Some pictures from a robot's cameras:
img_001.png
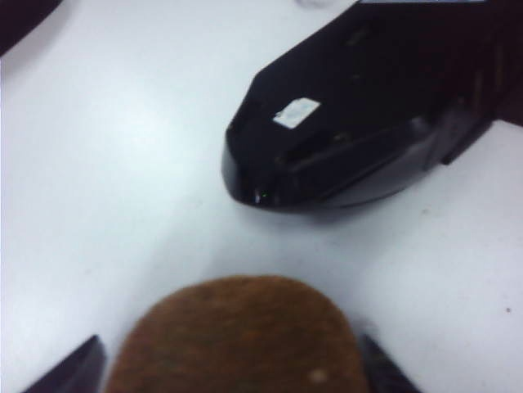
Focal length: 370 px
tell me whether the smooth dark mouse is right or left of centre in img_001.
Right.
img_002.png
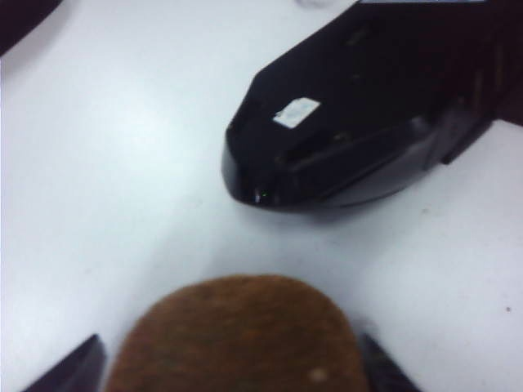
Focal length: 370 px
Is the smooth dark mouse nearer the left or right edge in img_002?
Right.
